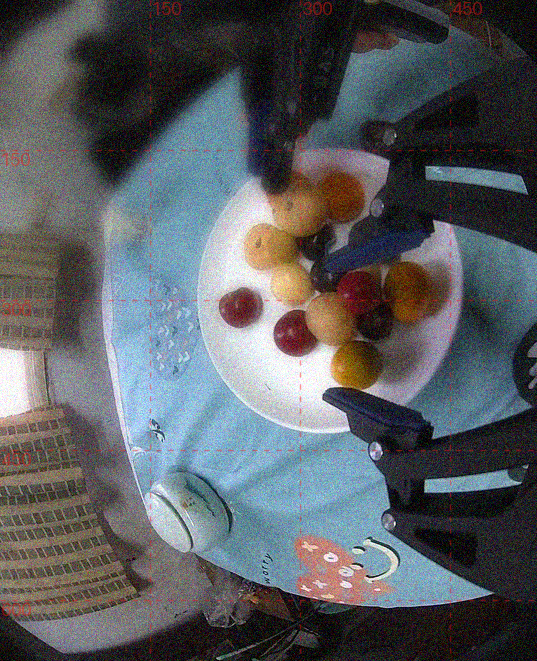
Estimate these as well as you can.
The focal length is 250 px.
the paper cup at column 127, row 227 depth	0.38 metres
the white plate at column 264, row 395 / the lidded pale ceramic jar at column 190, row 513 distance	0.20 metres
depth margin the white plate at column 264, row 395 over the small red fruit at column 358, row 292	0.08 metres
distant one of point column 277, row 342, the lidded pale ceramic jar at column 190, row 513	the lidded pale ceramic jar at column 190, row 513
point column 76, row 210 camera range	0.86 metres
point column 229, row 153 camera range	0.30 metres
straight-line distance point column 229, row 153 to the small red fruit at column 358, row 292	0.29 metres
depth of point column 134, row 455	0.46 metres
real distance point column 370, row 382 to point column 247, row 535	0.29 metres
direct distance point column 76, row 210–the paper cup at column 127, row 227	0.89 metres
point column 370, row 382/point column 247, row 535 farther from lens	point column 247, row 535
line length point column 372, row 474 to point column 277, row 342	0.15 metres
